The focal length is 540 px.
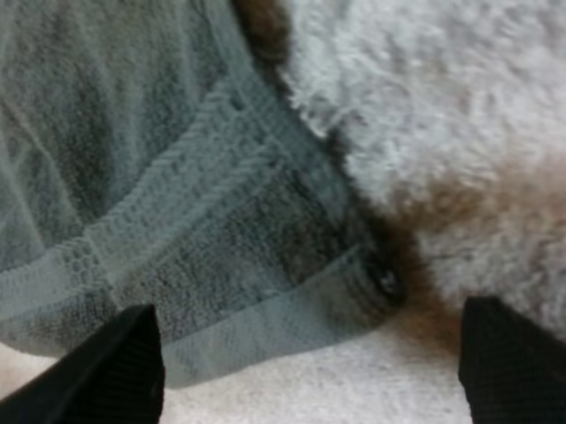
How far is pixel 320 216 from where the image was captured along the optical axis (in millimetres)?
138

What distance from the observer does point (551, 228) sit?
9.9 centimetres

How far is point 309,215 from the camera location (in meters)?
0.14

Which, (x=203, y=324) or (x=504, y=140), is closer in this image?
(x=504, y=140)

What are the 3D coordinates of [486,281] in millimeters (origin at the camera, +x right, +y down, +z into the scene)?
(40, 12, 110)

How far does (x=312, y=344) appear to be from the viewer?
15.4cm

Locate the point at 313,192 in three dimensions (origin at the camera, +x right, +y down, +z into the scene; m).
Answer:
(0.006, -0.007, 0.138)

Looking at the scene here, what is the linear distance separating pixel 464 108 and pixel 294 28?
1.86 inches

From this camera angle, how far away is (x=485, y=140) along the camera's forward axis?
0.10 meters

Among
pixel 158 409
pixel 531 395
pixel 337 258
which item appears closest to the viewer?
pixel 531 395

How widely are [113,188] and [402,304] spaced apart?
12.9 cm

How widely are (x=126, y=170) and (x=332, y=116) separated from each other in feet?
0.33

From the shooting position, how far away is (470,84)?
0.10 meters

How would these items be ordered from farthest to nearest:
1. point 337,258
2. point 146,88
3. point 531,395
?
1. point 146,88
2. point 337,258
3. point 531,395

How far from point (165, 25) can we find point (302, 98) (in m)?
0.06

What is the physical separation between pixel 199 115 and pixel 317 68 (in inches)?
1.90

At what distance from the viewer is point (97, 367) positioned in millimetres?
84

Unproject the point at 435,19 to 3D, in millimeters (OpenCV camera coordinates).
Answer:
(28, -38, 104)

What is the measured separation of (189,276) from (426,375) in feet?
0.30

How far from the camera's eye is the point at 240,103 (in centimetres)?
14.8

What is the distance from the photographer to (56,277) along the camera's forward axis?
0.838ft

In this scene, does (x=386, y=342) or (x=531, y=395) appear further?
(x=386, y=342)

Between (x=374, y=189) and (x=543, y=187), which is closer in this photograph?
(x=543, y=187)
